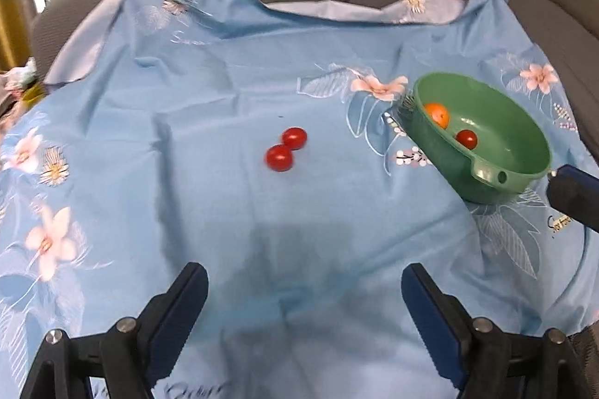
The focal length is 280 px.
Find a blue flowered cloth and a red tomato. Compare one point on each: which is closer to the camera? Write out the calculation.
Blue flowered cloth: at (136, 174), depth ≈ 25.7 cm
Red tomato: at (280, 159), depth ≈ 29.4 cm
Depths: 25.7 < 29.4
Closer to the camera: blue flowered cloth
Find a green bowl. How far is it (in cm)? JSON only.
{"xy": [511, 155], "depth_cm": 34.3}
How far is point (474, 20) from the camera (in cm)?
58.9
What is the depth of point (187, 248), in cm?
23.8
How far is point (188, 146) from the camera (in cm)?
31.7
